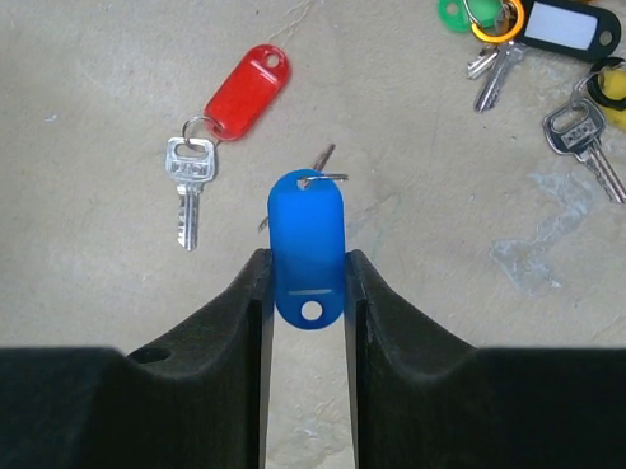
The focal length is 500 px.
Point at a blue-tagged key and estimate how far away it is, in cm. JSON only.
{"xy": [307, 233], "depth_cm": 14.4}
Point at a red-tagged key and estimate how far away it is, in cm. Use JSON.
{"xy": [244, 93], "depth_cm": 22.6}
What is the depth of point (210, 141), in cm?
23.2
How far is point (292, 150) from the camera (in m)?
0.23
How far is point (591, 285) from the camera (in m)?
0.23
